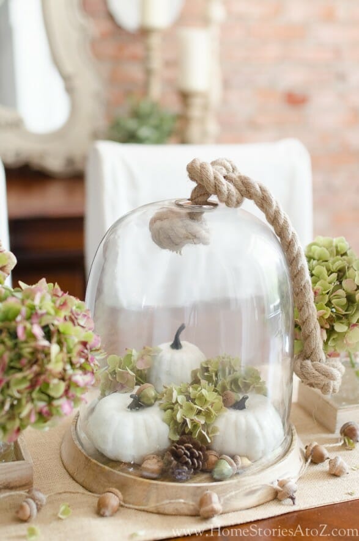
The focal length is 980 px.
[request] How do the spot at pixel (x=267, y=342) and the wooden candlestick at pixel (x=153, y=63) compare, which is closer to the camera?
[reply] The spot at pixel (x=267, y=342).
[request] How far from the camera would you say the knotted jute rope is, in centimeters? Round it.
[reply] About 105 centimetres.
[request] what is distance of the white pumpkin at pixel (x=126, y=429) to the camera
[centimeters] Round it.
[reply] About 99 centimetres.
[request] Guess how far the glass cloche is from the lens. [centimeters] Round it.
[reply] About 107 centimetres.
